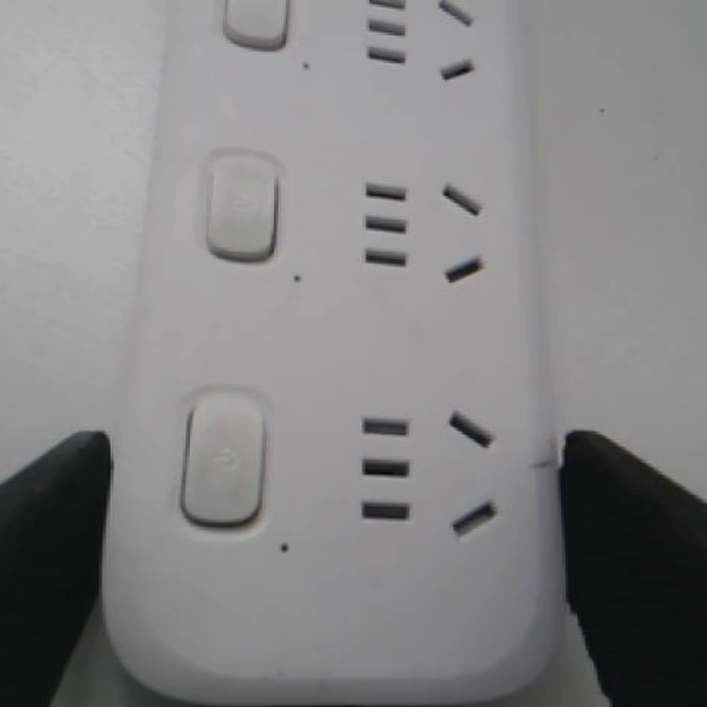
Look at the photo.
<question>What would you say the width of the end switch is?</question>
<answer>Roughly 0.5 inches</answer>
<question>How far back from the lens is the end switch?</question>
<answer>Roughly 4.2 inches</answer>
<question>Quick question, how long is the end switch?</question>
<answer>Roughly 0.8 inches</answer>
